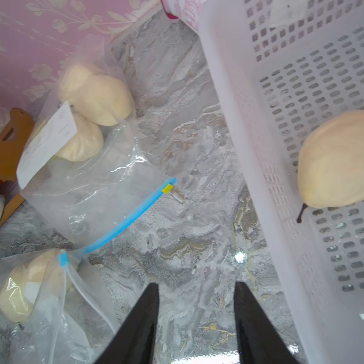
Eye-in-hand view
The basket at (243,133) closer than 200 millimetres to the fingertips? -> yes
